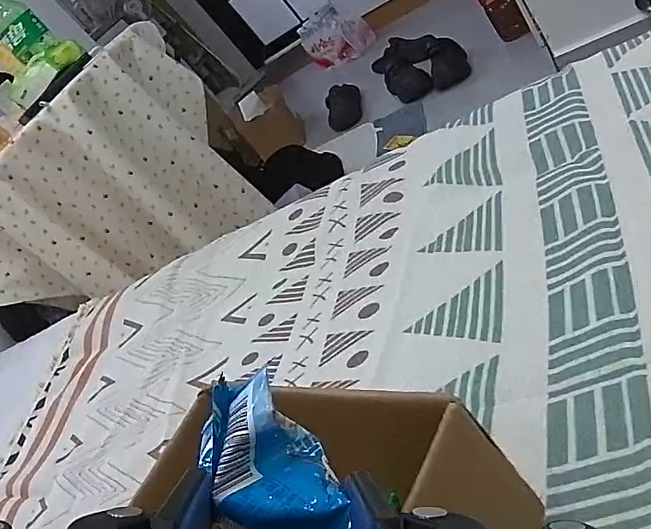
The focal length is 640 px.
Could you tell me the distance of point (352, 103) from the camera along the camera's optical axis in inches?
81.25

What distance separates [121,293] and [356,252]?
386 mm

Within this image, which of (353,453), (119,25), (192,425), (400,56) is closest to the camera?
(353,453)

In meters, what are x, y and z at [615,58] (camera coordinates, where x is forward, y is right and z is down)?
(0.479, 0.243, -0.176)

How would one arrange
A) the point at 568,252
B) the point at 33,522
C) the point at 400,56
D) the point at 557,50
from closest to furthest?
the point at 568,252 → the point at 33,522 → the point at 557,50 → the point at 400,56

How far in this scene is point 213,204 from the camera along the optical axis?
1026 mm

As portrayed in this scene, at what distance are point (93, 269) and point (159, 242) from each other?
118mm

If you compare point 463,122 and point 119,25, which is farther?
point 119,25

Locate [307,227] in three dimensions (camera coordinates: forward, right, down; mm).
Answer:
(625, -17, -36)

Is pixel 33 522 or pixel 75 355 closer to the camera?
pixel 33 522

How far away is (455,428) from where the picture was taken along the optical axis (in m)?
0.20

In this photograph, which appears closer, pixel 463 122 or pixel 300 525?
pixel 300 525

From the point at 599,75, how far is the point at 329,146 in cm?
154.1

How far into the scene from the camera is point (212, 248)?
72.3cm

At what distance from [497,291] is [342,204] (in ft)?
0.80

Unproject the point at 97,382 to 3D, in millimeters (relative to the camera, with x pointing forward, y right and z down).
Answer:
(686, -259, 132)

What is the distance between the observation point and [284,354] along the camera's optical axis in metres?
0.49

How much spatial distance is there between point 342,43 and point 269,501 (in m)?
2.55

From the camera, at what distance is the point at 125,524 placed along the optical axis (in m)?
0.09

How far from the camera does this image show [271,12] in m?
3.22

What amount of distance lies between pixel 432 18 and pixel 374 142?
0.84m

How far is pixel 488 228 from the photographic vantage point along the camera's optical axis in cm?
44.4

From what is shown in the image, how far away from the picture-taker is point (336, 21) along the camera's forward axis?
248.2 centimetres
